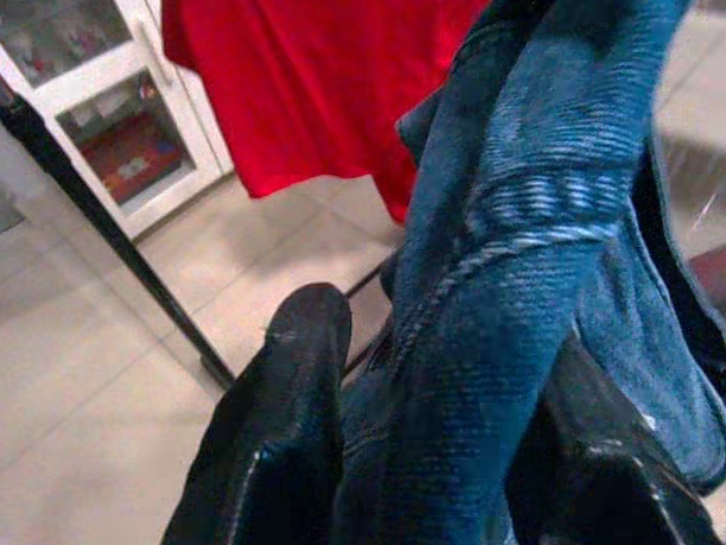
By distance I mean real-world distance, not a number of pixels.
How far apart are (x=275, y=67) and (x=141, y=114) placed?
66.9cm

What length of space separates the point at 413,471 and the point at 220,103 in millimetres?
725

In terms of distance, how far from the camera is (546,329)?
59mm

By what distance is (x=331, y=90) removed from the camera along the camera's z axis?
0.712 metres

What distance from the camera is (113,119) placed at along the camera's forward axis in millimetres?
1119

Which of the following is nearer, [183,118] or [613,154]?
[613,154]

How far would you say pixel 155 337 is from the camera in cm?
107.8

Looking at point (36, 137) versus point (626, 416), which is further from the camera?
point (36, 137)

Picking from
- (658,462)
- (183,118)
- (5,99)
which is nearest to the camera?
(658,462)

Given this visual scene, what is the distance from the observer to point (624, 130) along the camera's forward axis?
0.065 metres

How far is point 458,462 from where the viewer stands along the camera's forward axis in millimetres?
59

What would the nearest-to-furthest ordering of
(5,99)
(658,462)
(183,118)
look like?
(658,462)
(5,99)
(183,118)

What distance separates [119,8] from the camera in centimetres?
98.5

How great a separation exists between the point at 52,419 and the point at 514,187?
1170 millimetres

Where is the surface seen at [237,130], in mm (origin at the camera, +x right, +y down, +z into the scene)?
(-188, -215, 730)

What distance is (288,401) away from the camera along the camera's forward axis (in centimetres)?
6.3

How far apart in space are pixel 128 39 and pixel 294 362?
120.3 cm

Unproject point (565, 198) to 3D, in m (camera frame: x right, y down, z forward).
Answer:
(0.025, -0.009, 0.060)

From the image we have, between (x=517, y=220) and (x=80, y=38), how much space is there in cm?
130.5

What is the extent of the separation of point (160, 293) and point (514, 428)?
0.701 m

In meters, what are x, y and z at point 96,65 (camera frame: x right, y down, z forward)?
(-0.551, -0.428, 0.999)

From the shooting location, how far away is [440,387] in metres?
0.061

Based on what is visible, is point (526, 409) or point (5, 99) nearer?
point (526, 409)
